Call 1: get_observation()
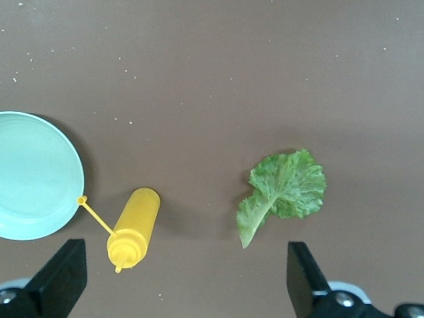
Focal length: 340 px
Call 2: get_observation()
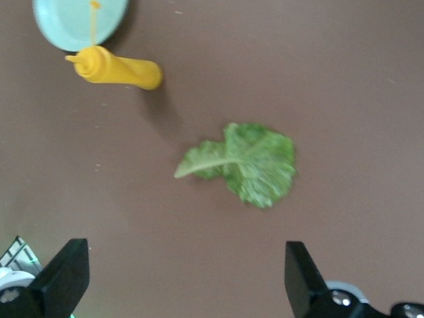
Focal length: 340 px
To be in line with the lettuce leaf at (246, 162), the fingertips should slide 0.06 m to the right.
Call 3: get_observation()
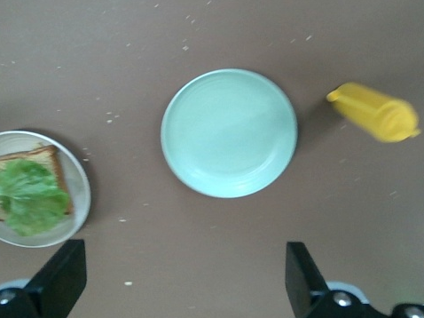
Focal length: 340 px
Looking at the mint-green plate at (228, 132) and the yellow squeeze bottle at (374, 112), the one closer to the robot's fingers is the yellow squeeze bottle.
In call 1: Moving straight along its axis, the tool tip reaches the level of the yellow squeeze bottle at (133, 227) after 0.24 m.
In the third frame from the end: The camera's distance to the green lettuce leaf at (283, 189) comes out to 0.52 m.
